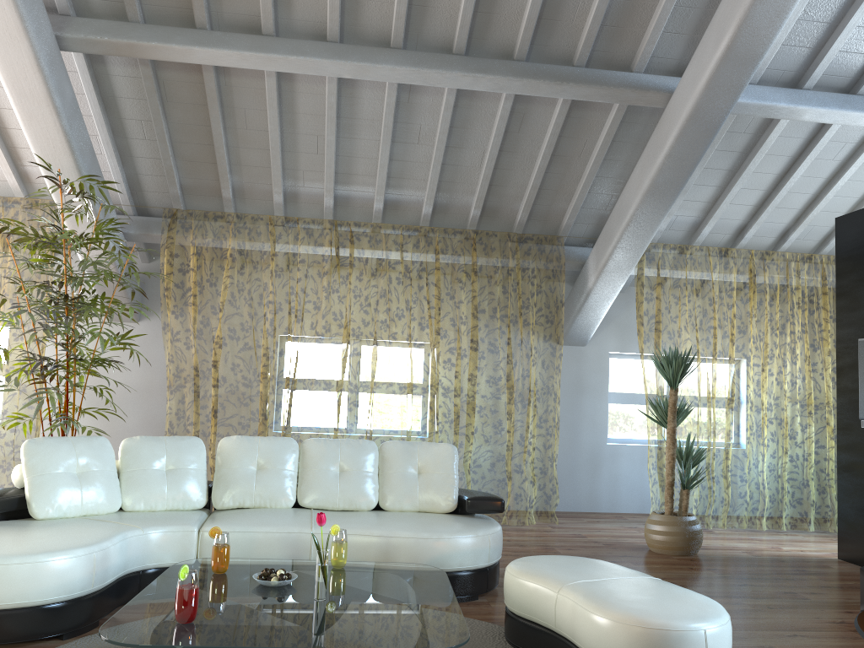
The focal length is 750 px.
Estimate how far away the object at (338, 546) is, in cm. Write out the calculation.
Endpoints: (338, 525), (336, 568)
Physical span ≈ 19.4 cm
Span in the image = √((338 − 336)² + (568 − 525)²) = 43 px
Depth = focal length × physical span ÷ span in the image = 750 × 19.4 ÷ 43 = 338.4 cm
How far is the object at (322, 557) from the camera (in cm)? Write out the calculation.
Endpoints: (319, 512), (325, 593)
Physical span ≈ 30.8 cm
Span in the image = √((325 − 319)² + (593 − 512)²) = 81 px
Depth = focal length × physical span ÷ span in the image = 750 × 30.8 ÷ 81 = 285.2 cm
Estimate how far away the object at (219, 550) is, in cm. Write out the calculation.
Endpoints: (218, 527), (221, 574)
Physical span ≈ 19.8 cm
Span in the image = √((221 − 218)² + (574 − 527)²) = 47 px
Depth = focal length × physical span ÷ span in the image = 750 × 19.8 ÷ 47 = 316.0 cm
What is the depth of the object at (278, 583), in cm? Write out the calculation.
Endpoints: (252, 577), (298, 576)
Physical span ≈ 18.6 cm
Span in the image = √((298 − 252)² + (577 − 576)²) = 46 px
Depth = focal length × physical span ÷ span in the image = 750 × 18.6 ÷ 46 = 303.3 cm
